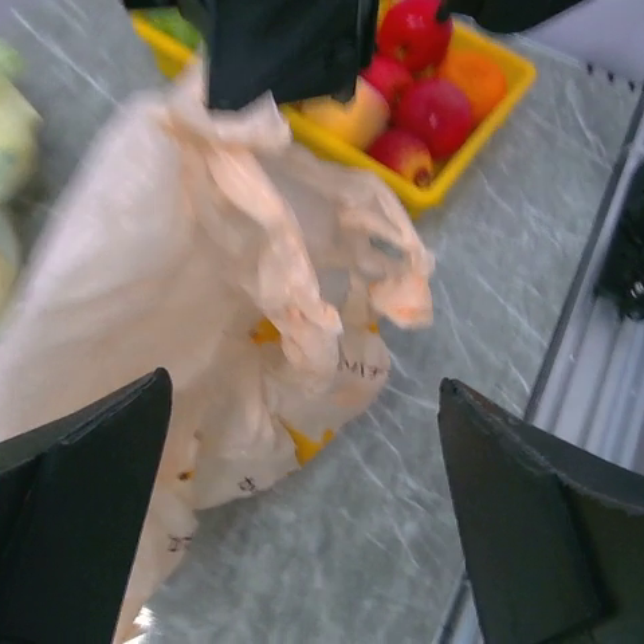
how much to nudge the hand left or right for the yellow tray seen at (460, 167)
Give it in inches. Relative to the jaws, the side-to-side position of the yellow tray seen at (460, 167) is 5.1 in to the right.
The yellow tray seen at (460, 167) — depth, in inches? The scene depth at the yellow tray seen at (460, 167) is 19.4 in.
